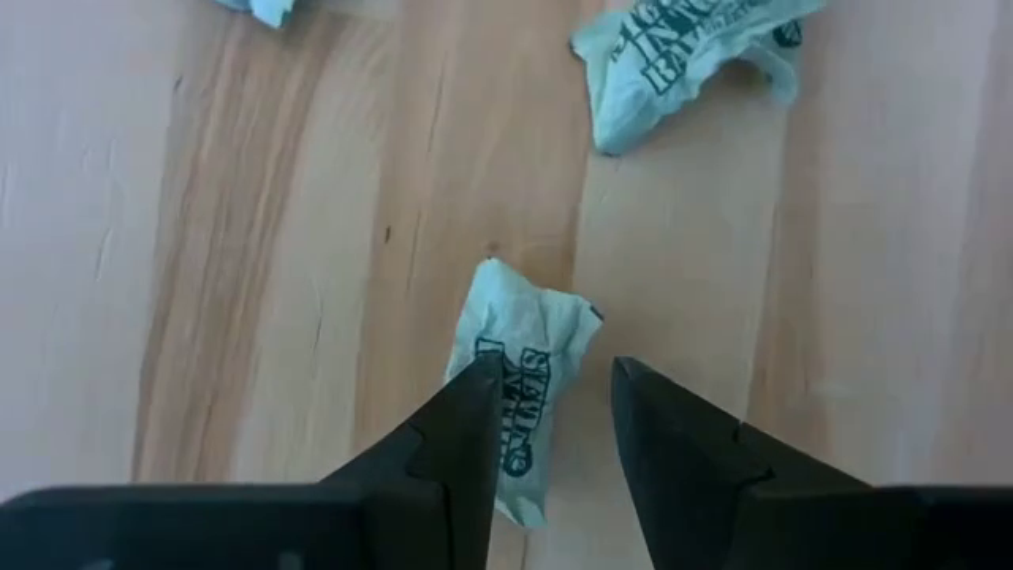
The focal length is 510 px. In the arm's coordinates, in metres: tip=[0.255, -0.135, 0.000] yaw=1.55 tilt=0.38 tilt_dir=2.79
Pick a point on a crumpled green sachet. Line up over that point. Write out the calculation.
Crumpled green sachet: pixel (519, 380)
Spot straight below the gripper: (558, 379)
Error right in the picture ~ -0.009 m
Error up in the picture ~ 0.002 m
Picture right, in the arm's axes = (cos(yaw), sin(yaw)) = (cos(1.55), sin(1.55)) = (0.021, 1.000)
Picture up, in the arm's axes = (-sin(yaw), cos(yaw)) = (-1.000, 0.021)
Move = error right * picture right + error up * picture up = -0.009 * (0.021, 1.000) + 0.002 * (-1.000, 0.021) = (-0.002, -0.009) m
Target = tip + move = (0.255, -0.135) + (-0.002, -0.009) = (0.253, -0.144) m
Length of the move = sqrt((-0.002)**2 + (-0.009)**2) = 0.009 m
Lined up already (within 0.02 m)? 0.009 < 0.02, so yes
